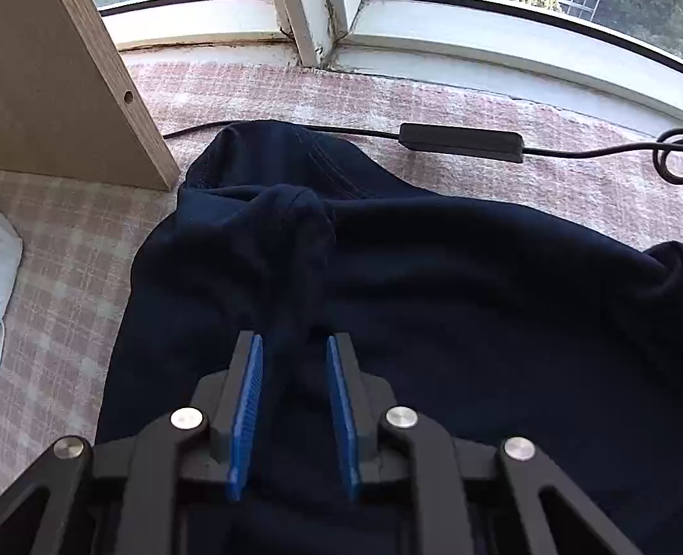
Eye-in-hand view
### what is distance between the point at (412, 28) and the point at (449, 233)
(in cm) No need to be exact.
About 18cm, straight-line.

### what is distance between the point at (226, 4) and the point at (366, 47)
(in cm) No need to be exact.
About 15cm, straight-line.

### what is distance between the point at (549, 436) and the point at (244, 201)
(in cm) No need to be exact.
About 23cm, straight-line.

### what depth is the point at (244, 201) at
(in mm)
230mm from the camera.

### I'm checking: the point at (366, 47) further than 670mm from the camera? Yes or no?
No.

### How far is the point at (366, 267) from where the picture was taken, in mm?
Around 221mm.

